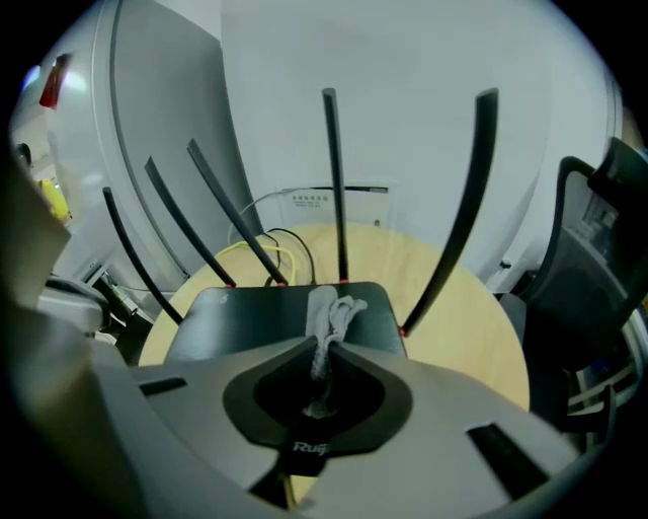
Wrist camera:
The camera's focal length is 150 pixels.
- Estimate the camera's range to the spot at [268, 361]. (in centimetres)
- 6.5 centimetres
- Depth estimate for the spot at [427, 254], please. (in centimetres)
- 27.2 centimetres
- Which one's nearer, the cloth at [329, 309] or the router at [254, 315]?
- the cloth
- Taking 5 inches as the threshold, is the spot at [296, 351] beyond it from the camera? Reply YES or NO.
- NO
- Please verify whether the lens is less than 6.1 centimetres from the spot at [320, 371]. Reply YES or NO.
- NO
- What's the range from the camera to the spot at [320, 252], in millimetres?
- 308 millimetres
